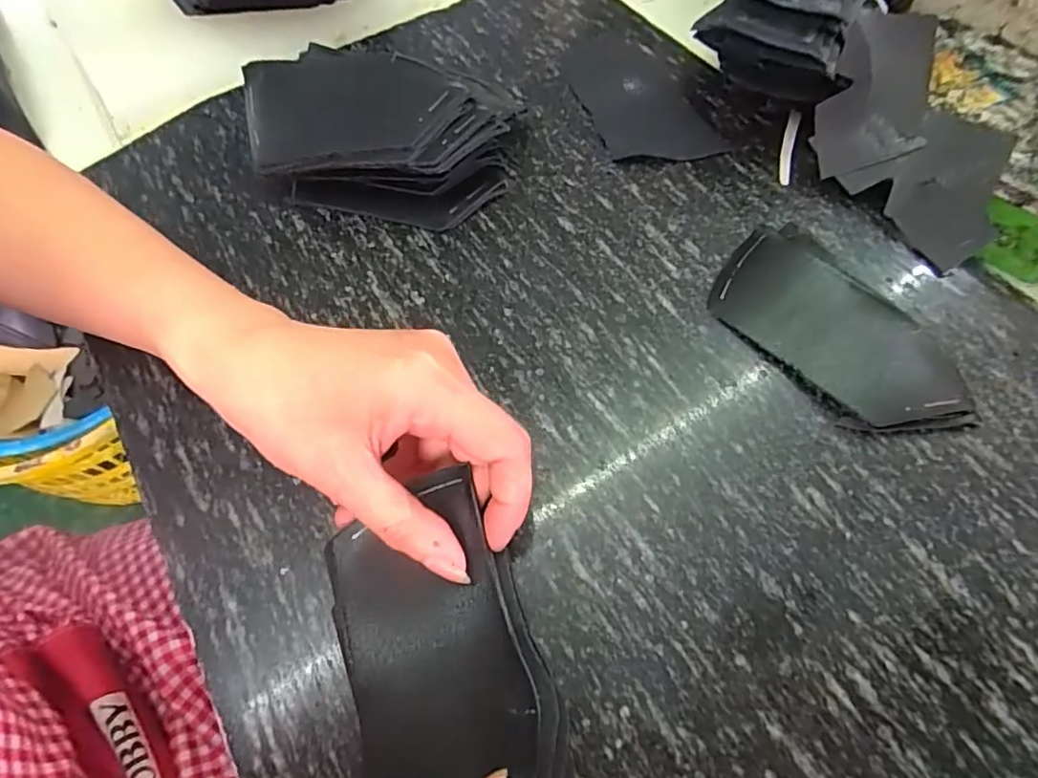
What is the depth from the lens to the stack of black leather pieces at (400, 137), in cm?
31.4
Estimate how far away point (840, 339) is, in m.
0.259
